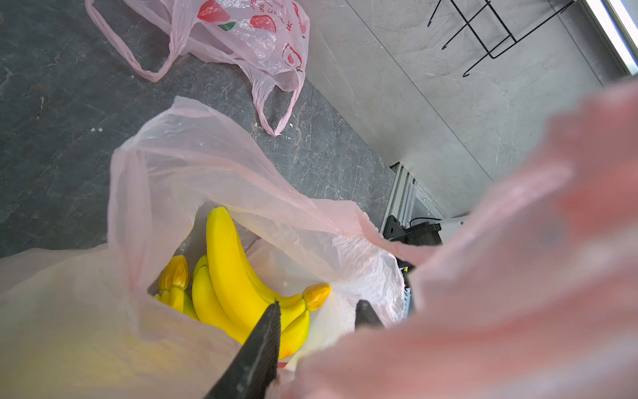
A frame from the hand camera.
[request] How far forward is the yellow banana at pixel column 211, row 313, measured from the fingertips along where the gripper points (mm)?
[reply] 92 millimeters
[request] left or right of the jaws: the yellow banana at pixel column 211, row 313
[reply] left
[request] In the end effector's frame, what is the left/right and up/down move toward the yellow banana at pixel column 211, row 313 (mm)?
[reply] left by 113 millimeters and down by 126 millimeters
